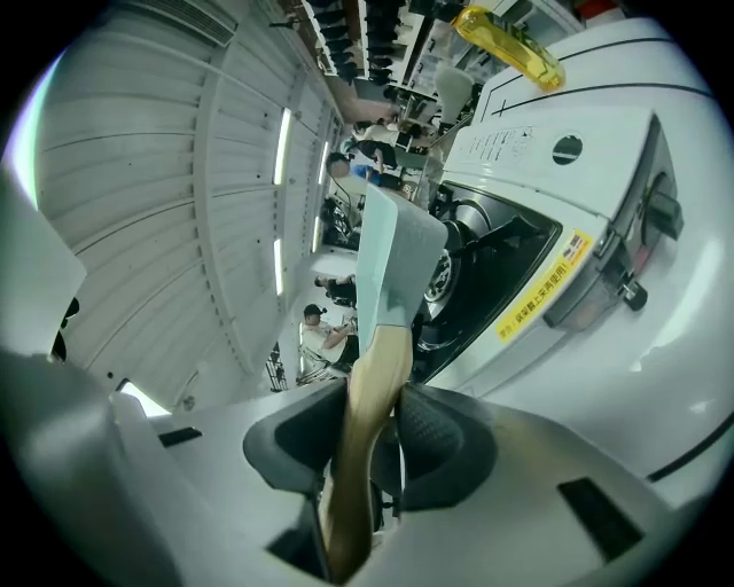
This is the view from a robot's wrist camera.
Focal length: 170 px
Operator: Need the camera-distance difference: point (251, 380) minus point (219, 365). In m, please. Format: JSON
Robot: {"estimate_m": 0.88}
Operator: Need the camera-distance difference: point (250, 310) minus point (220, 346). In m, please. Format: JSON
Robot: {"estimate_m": 0.88}
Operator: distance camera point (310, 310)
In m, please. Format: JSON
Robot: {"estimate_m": 2.16}
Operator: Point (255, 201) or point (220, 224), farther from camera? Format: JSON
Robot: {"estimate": "point (255, 201)"}
